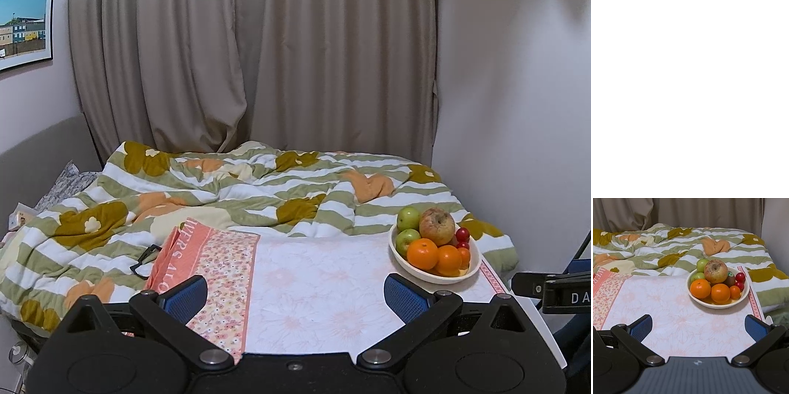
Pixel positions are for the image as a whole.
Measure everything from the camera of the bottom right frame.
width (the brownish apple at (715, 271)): 7.0 cm.
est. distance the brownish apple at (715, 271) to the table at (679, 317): 16.6 cm.
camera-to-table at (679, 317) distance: 40.7 cm.
